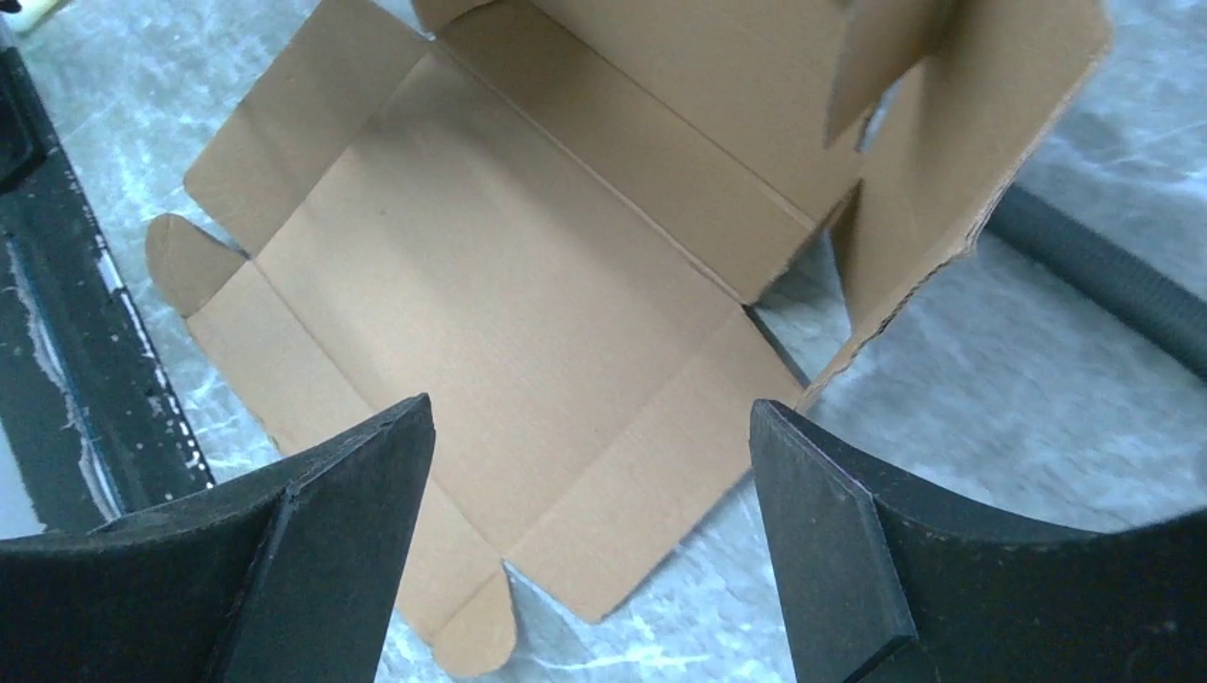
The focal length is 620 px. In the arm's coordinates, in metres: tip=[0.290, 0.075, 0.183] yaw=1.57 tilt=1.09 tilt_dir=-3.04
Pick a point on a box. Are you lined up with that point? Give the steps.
Box: pixel (517, 195)
Where the gripper would land if it went straight down: (675, 445)
Error right in the picture ~ -0.088 m
Error up in the picture ~ 0.144 m
Picture right, in the arm's axes = (cos(yaw), sin(yaw)) = (cos(1.57), sin(1.57)) = (0.001, 1.000)
Picture up, in the arm's axes = (-sin(yaw), cos(yaw)) = (-1.000, 0.001)
Move = error right * picture right + error up * picture up = -0.088 * (0.001, 1.000) + 0.144 * (-1.000, 0.001) = (-0.144, -0.088) m
Target = tip + move = (0.290, 0.075) + (-0.144, -0.088) = (0.146, -0.013) m
Distance to move = sqrt((-0.144)**2 + (-0.088)**2) = 0.169 m
Lined up (within 0.02 m)? 0.169 >= 0.02, so no
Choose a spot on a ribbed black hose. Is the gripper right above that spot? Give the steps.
Ribbed black hose: pixel (1146, 299)
Where the gripper would land if it went straight down: (675, 445)
Error right in the picture ~ 0.209 m
Error up in the picture ~ 0.058 m
Picture right, in the arm's axes = (cos(yaw), sin(yaw)) = (cos(1.57), sin(1.57)) = (0.001, 1.000)
Picture up, in the arm's axes = (-sin(yaw), cos(yaw)) = (-1.000, 0.001)
Move = error right * picture right + error up * picture up = 0.209 * (0.001, 1.000) + 0.058 * (-1.000, 0.001) = (-0.058, 0.209) m
Target = tip + move = (0.290, 0.075) + (-0.058, 0.209) = (0.232, 0.284) m
Distance to move = sqrt((-0.058)**2 + 0.209**2) = 0.217 m
Lined up (within 0.02 m)? 0.217 >= 0.02, so no
